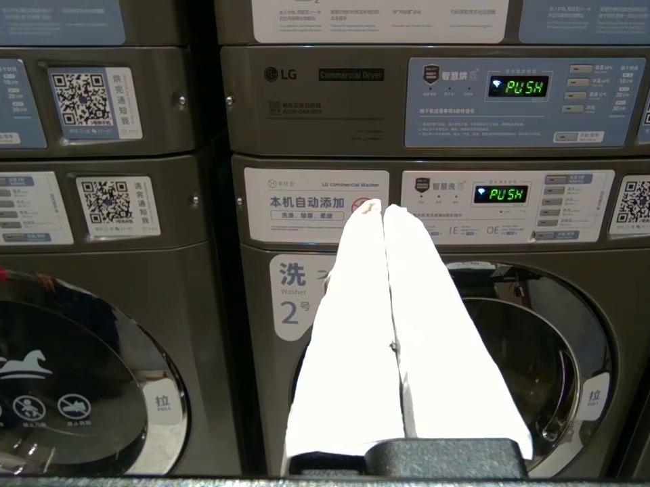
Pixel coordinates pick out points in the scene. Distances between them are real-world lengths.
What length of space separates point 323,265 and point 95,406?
49.3cm

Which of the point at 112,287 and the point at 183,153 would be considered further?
the point at 112,287

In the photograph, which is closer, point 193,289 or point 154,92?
point 154,92

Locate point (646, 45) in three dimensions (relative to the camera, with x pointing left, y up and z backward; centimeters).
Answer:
(-37.3, 23.0, -49.9)

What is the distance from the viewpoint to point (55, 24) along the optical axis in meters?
0.513

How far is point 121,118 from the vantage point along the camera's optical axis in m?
0.561

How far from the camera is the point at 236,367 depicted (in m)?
0.795

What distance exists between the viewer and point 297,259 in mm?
630

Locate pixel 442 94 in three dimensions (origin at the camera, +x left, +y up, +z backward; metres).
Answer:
(-0.140, 0.178, -0.523)

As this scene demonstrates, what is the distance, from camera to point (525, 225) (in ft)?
1.944

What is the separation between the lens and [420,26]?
1.622 ft

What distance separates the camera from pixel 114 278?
66.0cm

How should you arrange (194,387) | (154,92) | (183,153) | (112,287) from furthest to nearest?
1. (194,387)
2. (112,287)
3. (183,153)
4. (154,92)

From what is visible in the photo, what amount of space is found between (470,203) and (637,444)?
63.6 cm

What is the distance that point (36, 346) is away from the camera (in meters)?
0.729

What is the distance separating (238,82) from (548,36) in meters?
0.365

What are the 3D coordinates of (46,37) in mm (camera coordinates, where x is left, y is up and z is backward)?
(318, 236, -518)

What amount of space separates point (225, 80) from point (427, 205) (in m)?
0.302

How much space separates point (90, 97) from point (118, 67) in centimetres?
5.2

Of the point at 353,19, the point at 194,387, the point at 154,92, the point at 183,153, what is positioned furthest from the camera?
the point at 194,387

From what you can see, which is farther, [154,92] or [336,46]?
[154,92]

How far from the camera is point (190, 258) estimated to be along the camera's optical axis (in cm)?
66.1

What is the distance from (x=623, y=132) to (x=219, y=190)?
54.5 cm
